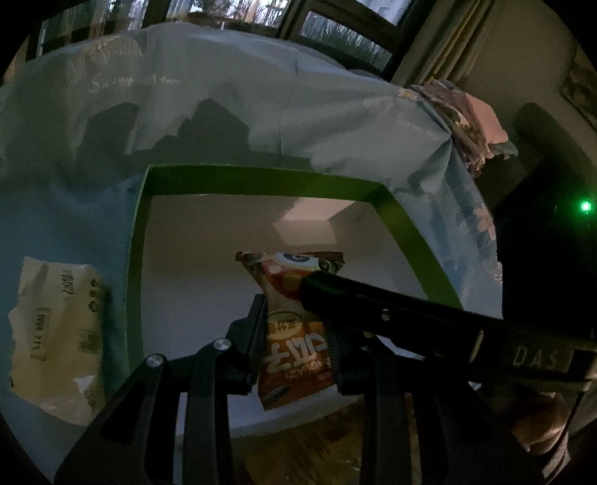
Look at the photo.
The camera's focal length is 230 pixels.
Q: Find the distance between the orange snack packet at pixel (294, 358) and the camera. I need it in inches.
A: 3.8
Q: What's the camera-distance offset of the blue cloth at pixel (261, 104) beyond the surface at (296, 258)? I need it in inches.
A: 6.6
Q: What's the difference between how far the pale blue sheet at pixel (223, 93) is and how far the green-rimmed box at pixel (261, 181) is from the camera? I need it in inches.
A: 2.0
